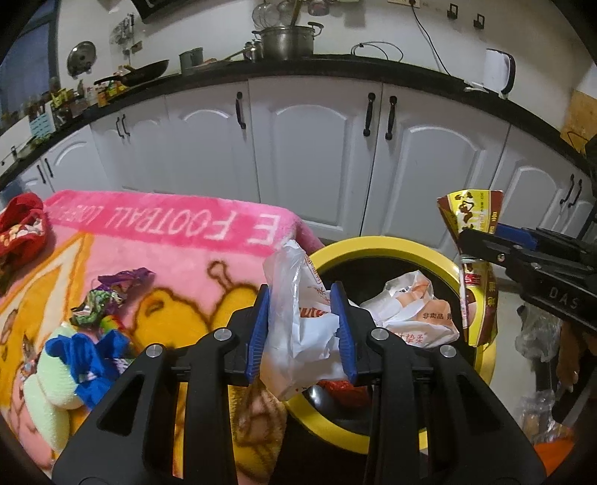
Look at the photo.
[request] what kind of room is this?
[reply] It's a kitchen, with white cabinets under a dark countertop.
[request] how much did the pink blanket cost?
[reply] Can't tell from the photo.
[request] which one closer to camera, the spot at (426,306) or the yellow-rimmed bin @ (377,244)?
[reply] spot at (426,306)
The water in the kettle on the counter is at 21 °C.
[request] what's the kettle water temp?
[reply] 21 °C
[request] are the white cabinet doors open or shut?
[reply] They're shut.
